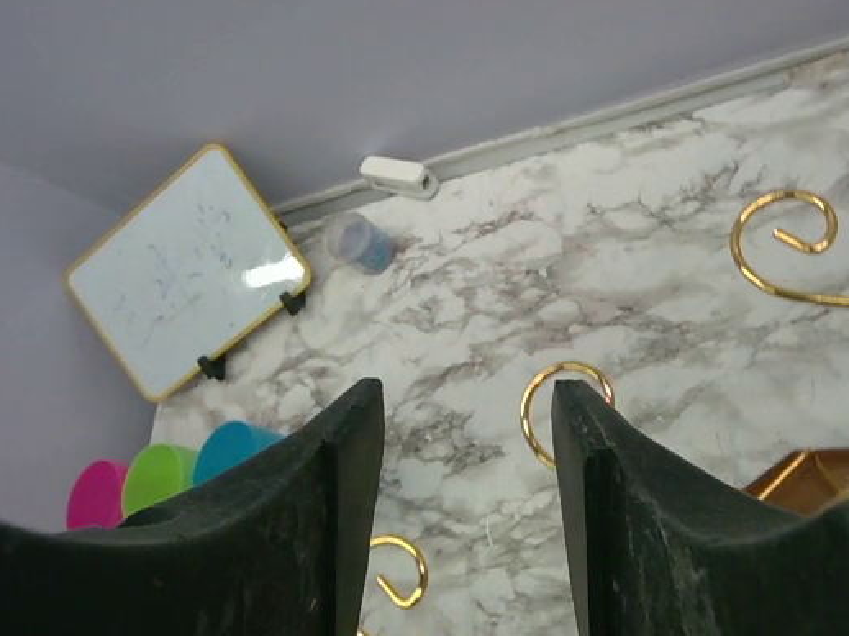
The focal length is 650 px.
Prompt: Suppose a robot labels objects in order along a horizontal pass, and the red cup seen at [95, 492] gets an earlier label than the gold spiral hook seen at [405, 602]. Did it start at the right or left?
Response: Left

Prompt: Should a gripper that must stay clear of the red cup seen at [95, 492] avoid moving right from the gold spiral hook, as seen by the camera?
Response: No

